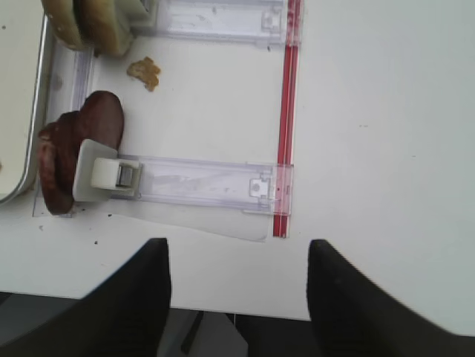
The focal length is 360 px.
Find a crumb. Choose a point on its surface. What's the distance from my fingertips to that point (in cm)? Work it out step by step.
Where the fingertips would meet: pixel (238, 267), depth ≈ 11.9 cm
Crumb: pixel (144, 70), depth ≈ 28.7 cm
Forward = object depth − fingertip depth = 28.7 − 11.9 = 16.8 cm
Right of the fingertips ≈ -7.5 cm
Down from the fingertips ≈ -10.9 cm
Straight-line distance = √(forward² + right² + down²) = √(16.8² + (-7.5)² + (-10.9)²) = 21.4 cm
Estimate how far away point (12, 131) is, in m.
0.284
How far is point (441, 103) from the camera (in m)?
0.278
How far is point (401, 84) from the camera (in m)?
0.280
